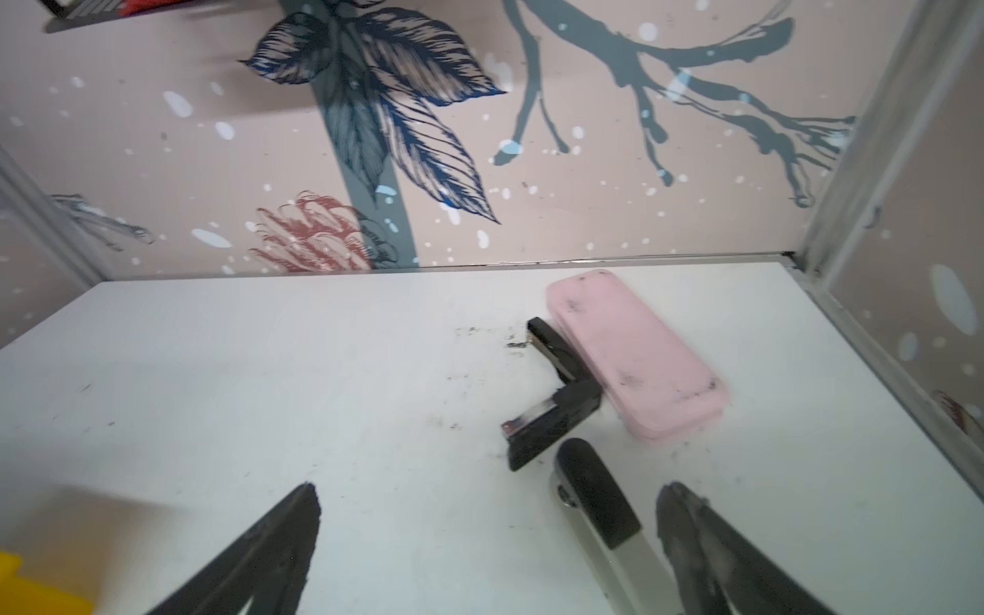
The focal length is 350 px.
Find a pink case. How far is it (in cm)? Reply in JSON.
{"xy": [661, 385], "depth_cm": 30.0}
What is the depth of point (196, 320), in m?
0.507
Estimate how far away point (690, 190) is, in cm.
45.7
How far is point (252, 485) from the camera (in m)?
0.312
